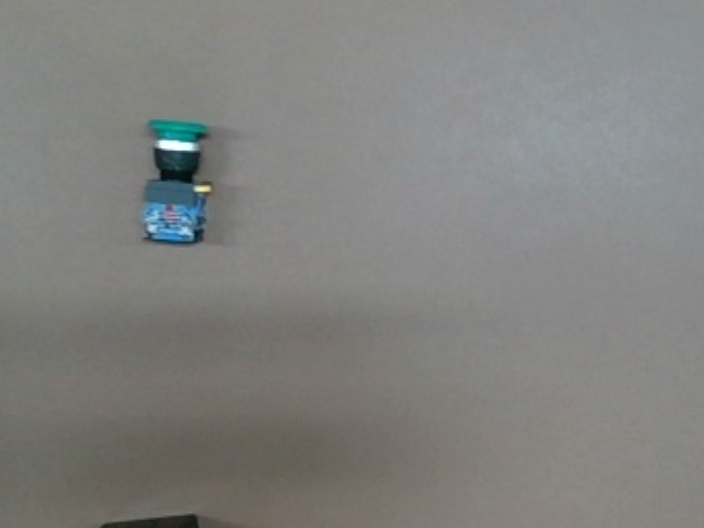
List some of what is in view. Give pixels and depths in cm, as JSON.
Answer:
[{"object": "button", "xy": [174, 186], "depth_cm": 52.9}]

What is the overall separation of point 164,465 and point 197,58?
282 mm

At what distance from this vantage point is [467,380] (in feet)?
1.80

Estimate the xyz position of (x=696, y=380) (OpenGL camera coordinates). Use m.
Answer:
(0.239, -0.081, -0.534)

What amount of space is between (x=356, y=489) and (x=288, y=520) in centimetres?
5.5

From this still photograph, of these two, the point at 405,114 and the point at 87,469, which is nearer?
the point at 405,114

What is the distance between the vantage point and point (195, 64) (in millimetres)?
549

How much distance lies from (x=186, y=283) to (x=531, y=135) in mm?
255

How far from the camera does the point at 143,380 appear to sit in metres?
0.57

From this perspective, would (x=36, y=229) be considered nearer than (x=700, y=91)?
No

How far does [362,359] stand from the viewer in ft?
1.82

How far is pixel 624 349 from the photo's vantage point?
537 mm

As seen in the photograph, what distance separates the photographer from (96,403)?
0.57 meters

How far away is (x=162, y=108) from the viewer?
0.55 m

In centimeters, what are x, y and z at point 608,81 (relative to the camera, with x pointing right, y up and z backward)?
(16.9, 12.0, -52.5)

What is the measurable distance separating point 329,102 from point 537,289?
188 mm

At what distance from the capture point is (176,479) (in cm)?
57.2
